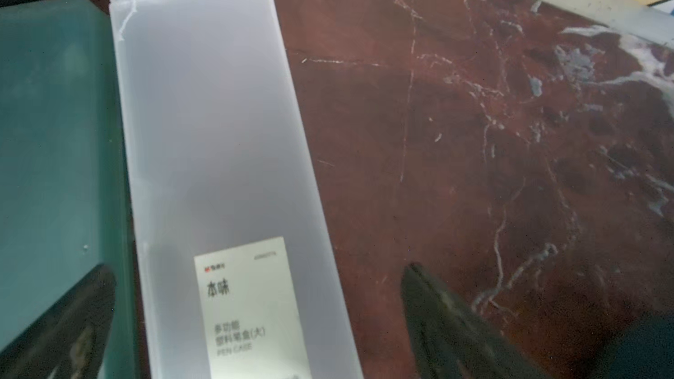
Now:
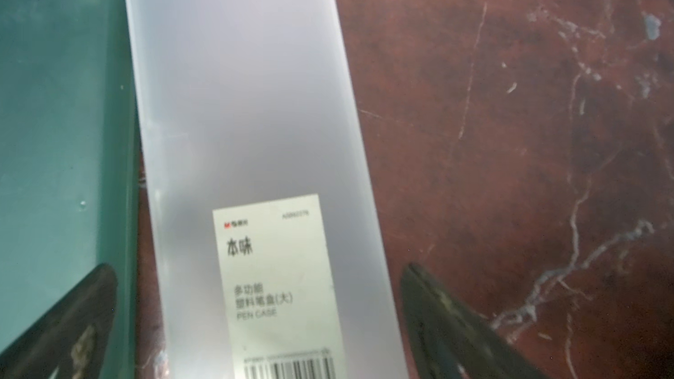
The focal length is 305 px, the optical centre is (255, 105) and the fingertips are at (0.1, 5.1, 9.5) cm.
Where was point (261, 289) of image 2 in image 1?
[238, 326]
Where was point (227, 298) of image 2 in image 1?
[208, 337]
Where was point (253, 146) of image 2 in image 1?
[227, 198]
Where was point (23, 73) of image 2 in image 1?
[21, 140]
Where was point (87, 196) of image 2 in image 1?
[89, 239]
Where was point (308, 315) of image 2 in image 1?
[279, 346]
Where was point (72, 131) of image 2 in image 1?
[69, 186]
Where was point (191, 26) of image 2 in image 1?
[173, 98]
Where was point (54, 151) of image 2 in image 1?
[53, 207]
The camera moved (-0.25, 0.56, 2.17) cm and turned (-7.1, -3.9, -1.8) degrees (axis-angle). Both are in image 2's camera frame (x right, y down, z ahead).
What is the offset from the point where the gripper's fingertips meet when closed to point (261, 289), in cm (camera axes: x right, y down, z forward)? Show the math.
Match in image 1: (238, 326)
Lens distortion: small, but non-square pixels can throw off triangulation
Depth ~ 9.6 cm
Right of the camera ~ 0.2 cm
Down from the camera ~ 5.4 cm
From the fingertips = (right, down, depth) - fingertips = (0.2, 5.4, 9.6) - (0.1, 5.1, 9.5) = (0.1, 0.3, 0.1) cm
Between the fingers? yes
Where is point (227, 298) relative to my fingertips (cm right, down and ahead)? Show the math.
Match in image 1: (208, 337)
Lens distortion: small, but non-square pixels can throw off triangulation
Depth ~ 9.6 cm
Right of the camera ~ -0.9 cm
Down from the camera ~ 5.7 cm
From the fingertips = (right, down, depth) - fingertips = (-0.9, 5.7, 9.6) - (0.1, 5.1, 9.5) = (-1.0, 0.6, 0.1) cm
Between the fingers? yes
